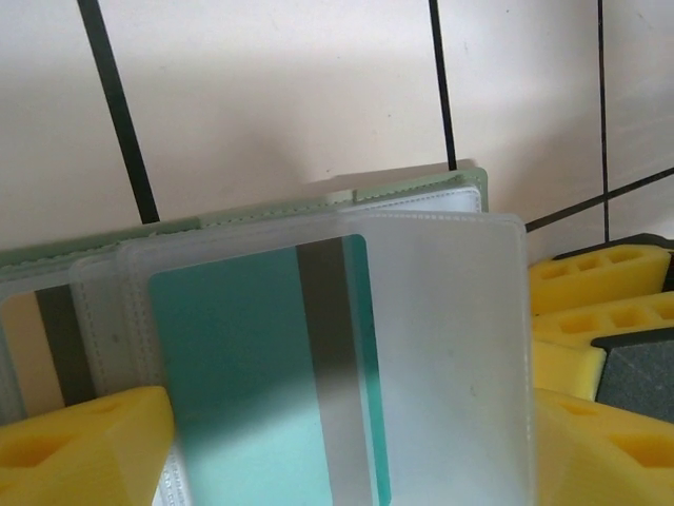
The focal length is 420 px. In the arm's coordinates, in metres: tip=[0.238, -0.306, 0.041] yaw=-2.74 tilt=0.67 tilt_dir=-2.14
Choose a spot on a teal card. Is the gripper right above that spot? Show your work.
Teal card: pixel (242, 381)
Going straight down, the gripper lands at: (301, 378)
Gap right in the image ≈ -0.016 m
Gap up in the image ≈ 0.003 m
Image right, in the arm's axes = (cos(yaw), sin(yaw)) = (cos(-2.74), sin(-2.74)) = (-0.920, -0.391)
Image up, in the arm's axes = (-sin(yaw), cos(yaw)) = (0.391, -0.920)
Move = gap right · image right + gap up · image up = -0.016 · (-0.920, -0.391) + 0.003 · (0.391, -0.920) = (0.016, 0.003) m
Goal = tip + move = (0.238, -0.306) + (0.016, 0.003) = (0.254, -0.303) m
Distance to move = √(0.016² + 0.003²) = 0.016 m
Lined up (within 0.02 m)? 0.016 < 0.02, so yes
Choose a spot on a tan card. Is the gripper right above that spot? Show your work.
Tan card: pixel (21, 357)
Going straight down, the gripper lands at: (301, 378)
Gap right in the image ≈ -0.060 m
Gap up in the image ≈ 0.015 m
Image right, in the arm's axes = (cos(yaw), sin(yaw)) = (cos(-2.74), sin(-2.74)) = (-0.920, -0.391)
Image up, in the arm's axes = (-sin(yaw), cos(yaw)) = (0.391, -0.920)
Move = gap right · image right + gap up · image up = -0.060 · (-0.920, -0.391) + 0.015 · (0.391, -0.920) = (0.061, 0.010) m
Goal = tip + move = (0.238, -0.306) + (0.061, 0.010) = (0.299, -0.296) m
Distance to move = √(0.061² + 0.010²) = 0.062 m
Lined up (within 0.02 m)? 0.062 ≥ 0.02, so no
